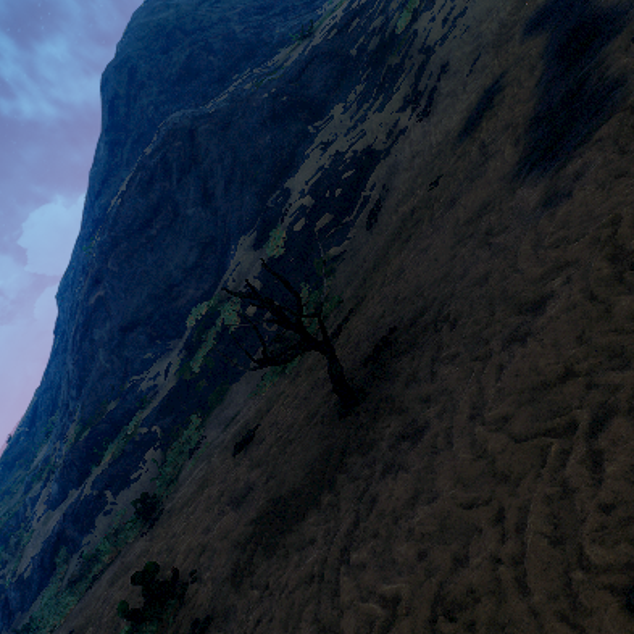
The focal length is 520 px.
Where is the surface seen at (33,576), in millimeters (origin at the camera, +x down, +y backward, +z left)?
(10028, -20721, 10842)

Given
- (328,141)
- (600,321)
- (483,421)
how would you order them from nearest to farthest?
(600,321)
(483,421)
(328,141)

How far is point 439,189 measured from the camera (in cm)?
931

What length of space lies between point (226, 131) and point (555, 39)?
18.2m

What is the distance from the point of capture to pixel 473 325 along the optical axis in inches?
184

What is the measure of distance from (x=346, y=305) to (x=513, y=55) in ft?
18.5

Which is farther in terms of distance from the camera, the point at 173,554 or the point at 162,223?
the point at 162,223

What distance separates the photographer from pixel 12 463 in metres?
39.3

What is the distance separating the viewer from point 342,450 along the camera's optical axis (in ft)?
17.4

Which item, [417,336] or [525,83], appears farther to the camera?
[525,83]

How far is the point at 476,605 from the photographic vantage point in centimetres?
237

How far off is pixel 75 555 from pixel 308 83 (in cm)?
1914

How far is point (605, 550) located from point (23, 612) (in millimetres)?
24378

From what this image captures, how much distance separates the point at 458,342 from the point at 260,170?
17937 mm

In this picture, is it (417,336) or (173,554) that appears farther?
(173,554)

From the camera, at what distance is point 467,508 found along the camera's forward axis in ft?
9.66

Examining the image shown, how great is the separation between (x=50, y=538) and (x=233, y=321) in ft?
38.3

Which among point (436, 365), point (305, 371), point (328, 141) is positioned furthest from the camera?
point (328, 141)

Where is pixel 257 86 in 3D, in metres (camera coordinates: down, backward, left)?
(-10.20, -23.37, 2.55)

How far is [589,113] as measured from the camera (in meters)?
5.73

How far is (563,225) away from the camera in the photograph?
14.8 ft

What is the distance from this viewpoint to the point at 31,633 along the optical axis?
53.7 ft

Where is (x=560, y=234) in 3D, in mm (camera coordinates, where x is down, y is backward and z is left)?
(-725, -4403, -2159)
